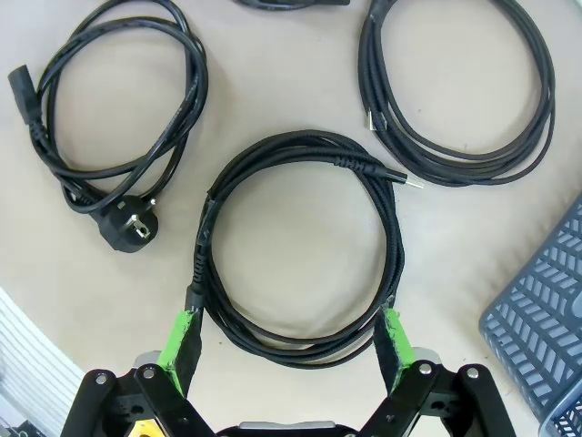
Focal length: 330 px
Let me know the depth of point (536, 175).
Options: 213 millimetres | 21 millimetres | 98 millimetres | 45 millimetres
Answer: 213 millimetres
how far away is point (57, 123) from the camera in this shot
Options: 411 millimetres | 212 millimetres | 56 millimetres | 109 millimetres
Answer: 212 millimetres
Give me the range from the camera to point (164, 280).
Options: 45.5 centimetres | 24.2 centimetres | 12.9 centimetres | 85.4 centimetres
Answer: 24.2 centimetres
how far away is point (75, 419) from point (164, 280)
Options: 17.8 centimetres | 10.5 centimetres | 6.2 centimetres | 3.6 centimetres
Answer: 17.8 centimetres
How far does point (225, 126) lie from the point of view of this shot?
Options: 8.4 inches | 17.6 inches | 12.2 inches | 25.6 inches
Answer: 8.4 inches
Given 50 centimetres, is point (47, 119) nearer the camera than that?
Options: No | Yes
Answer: Yes
